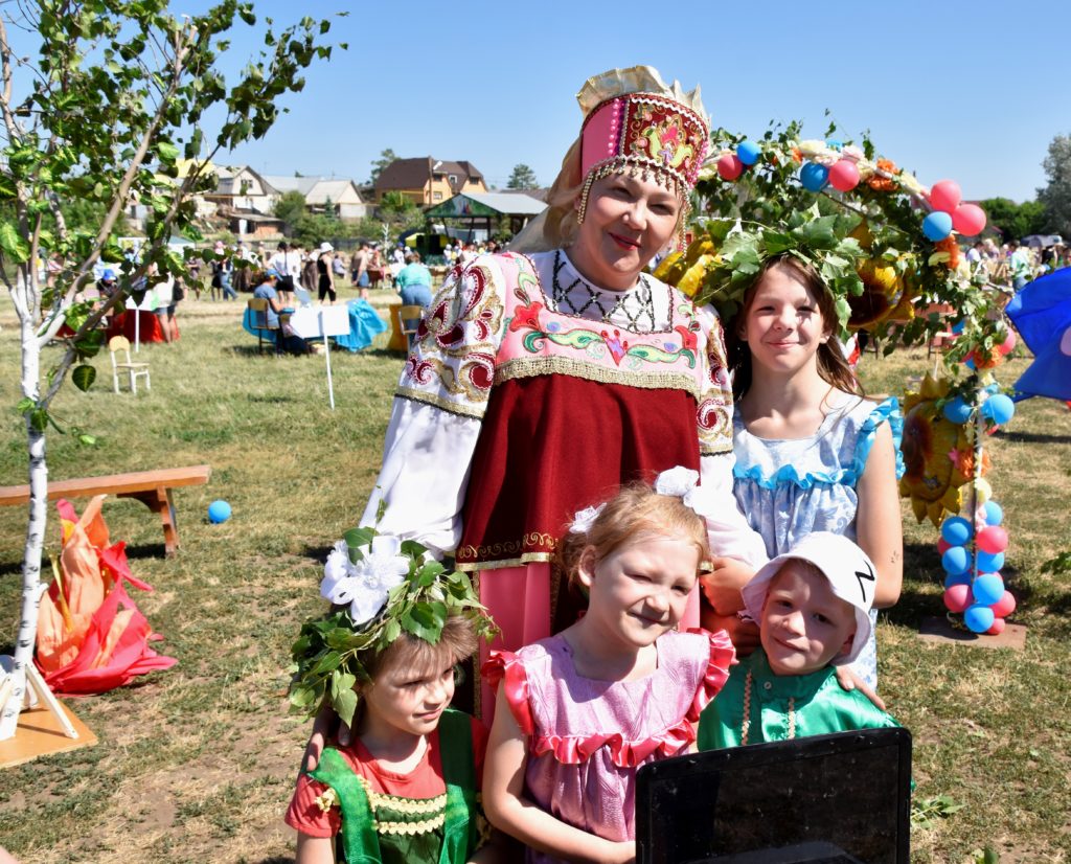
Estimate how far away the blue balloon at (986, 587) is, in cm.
540.2
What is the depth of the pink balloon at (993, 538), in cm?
533.2
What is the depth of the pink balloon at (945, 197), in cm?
386.1
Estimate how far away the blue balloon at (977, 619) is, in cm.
543.8
